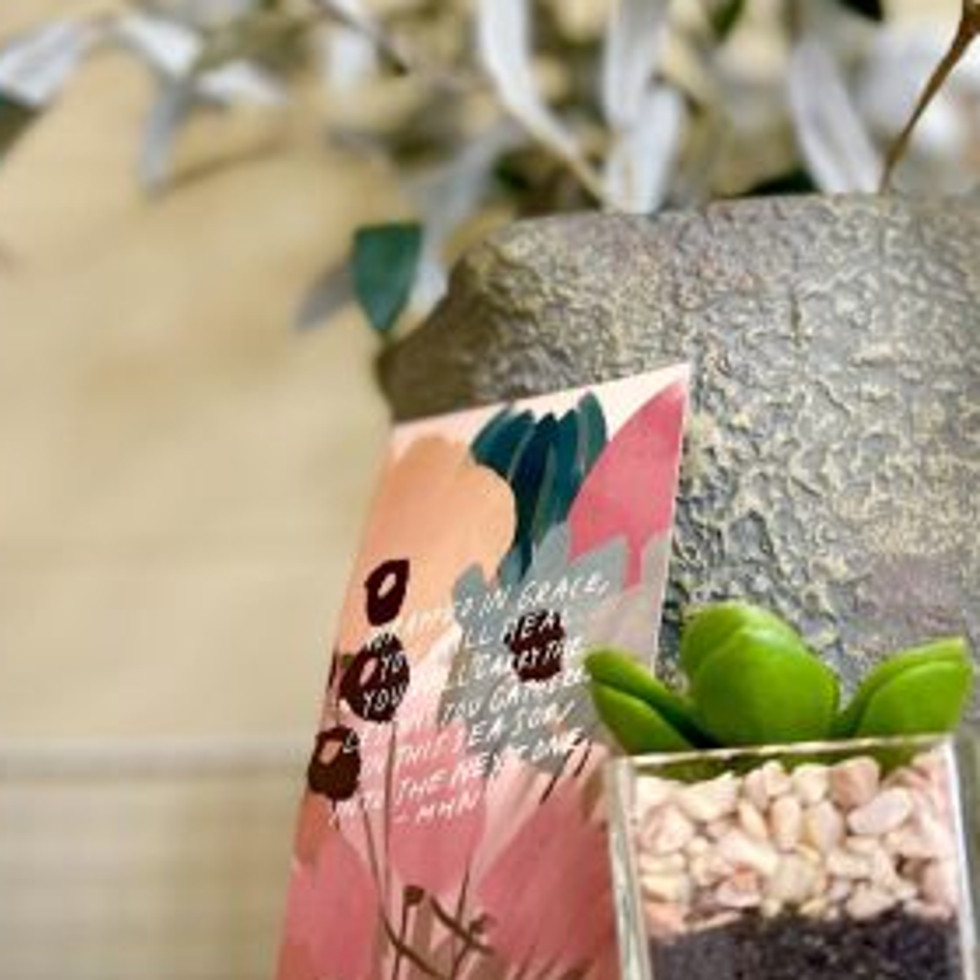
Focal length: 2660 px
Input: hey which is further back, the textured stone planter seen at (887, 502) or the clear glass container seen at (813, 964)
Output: textured stone planter
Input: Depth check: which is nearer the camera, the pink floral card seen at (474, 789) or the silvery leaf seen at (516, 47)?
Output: pink floral card
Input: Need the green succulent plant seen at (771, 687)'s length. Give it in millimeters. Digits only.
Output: 66
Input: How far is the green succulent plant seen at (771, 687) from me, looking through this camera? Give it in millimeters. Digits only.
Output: 459
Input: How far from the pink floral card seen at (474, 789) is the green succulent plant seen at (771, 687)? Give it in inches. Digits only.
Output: 3.0
